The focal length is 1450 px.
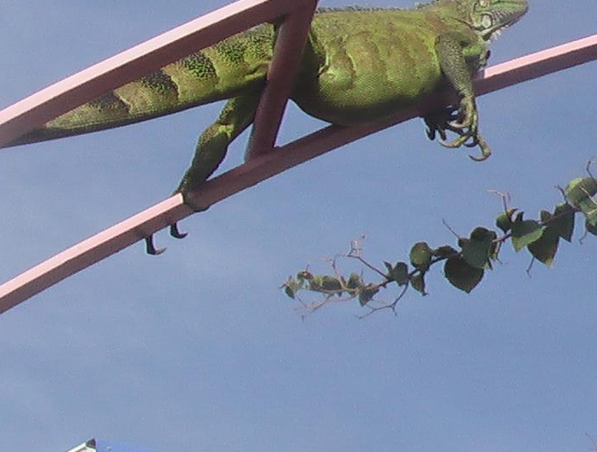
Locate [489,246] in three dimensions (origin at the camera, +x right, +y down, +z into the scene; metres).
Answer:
(0.50, 0.05, 3.78)

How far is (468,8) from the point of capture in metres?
4.66

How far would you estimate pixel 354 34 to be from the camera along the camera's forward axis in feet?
13.4

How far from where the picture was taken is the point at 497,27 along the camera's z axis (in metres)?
4.74

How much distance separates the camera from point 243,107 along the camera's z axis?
387 centimetres

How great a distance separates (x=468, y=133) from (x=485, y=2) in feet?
3.68

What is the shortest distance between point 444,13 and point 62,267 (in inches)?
76.8

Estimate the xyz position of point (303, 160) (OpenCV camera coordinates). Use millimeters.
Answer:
(12, -148, 3273)

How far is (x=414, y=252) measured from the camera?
12.8 ft

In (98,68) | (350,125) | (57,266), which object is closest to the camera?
(98,68)

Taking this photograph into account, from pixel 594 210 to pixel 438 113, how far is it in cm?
54

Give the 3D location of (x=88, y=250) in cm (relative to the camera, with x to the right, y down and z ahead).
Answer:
(-44, 5, 305)

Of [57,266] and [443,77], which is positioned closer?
[57,266]

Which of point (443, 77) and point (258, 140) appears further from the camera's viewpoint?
point (443, 77)

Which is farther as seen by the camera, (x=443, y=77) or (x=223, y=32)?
(x=443, y=77)

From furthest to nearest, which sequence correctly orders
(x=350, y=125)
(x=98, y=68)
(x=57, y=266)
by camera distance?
(x=350, y=125) → (x=57, y=266) → (x=98, y=68)

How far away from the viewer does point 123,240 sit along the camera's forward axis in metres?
3.13

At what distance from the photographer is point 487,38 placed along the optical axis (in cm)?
466

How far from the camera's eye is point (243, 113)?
388 cm

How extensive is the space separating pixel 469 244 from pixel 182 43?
151 cm

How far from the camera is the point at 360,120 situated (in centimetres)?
365

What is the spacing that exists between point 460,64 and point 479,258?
586 mm

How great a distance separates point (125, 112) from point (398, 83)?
80cm
